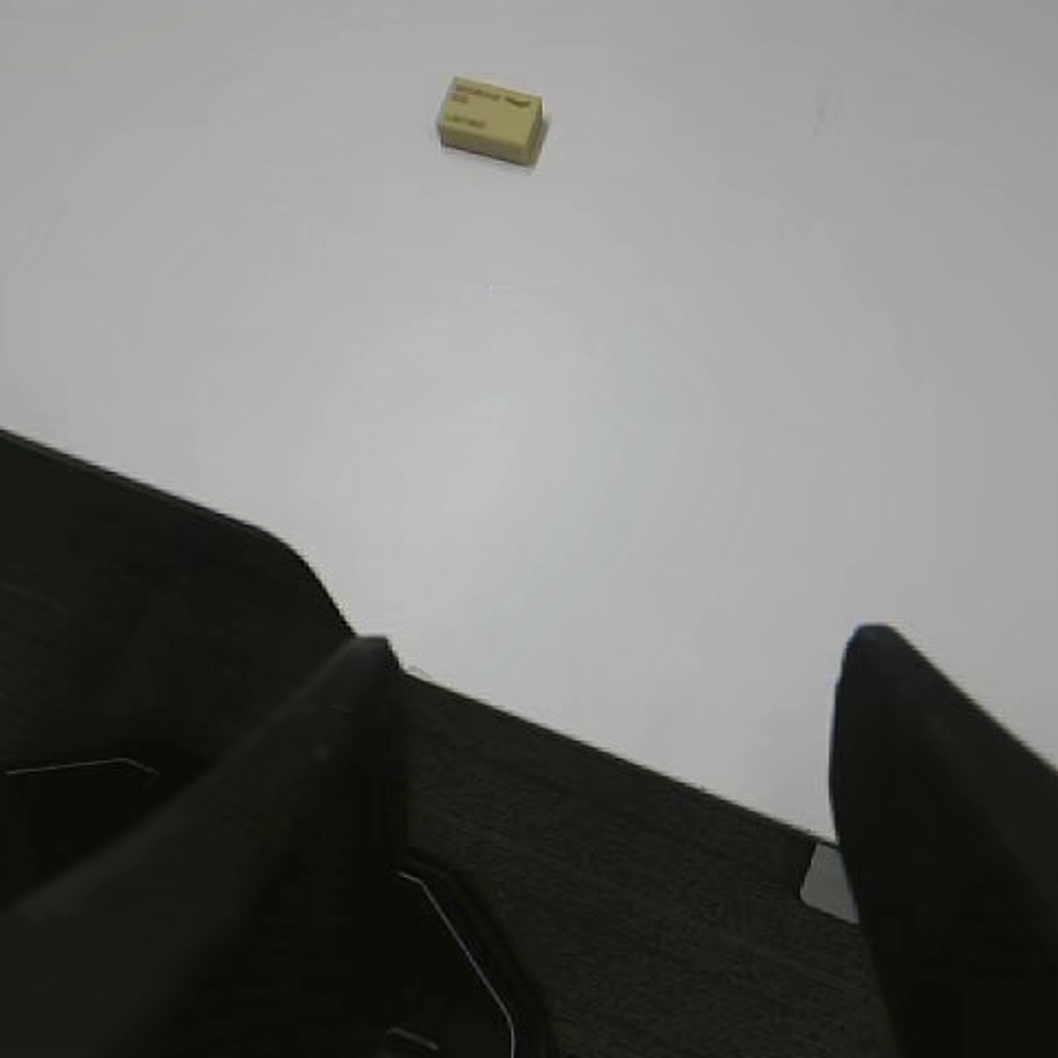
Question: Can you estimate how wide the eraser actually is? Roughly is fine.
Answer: 0.02 m

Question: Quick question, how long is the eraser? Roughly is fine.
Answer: 0.03 m

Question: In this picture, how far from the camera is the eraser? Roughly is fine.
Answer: 0.36 m

